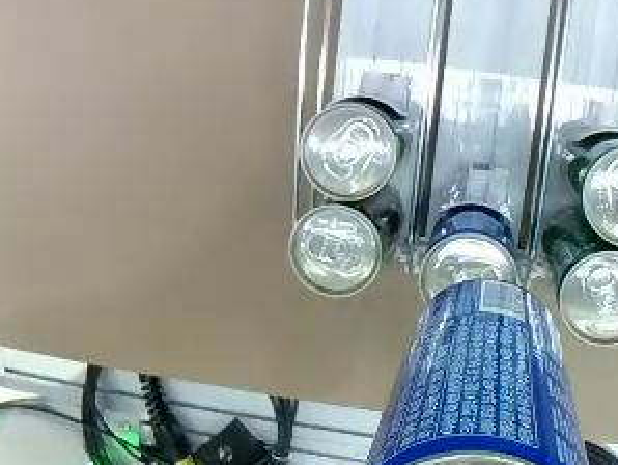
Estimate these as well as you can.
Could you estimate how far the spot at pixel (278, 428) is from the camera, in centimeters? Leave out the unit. 72.1
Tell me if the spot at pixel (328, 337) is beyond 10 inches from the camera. yes
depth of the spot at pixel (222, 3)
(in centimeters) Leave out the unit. 52.6
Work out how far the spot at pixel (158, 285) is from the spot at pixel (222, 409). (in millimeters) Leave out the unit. 230
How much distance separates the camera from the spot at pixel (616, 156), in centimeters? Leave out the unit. 35.1
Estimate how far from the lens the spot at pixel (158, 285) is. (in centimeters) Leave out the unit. 58.0
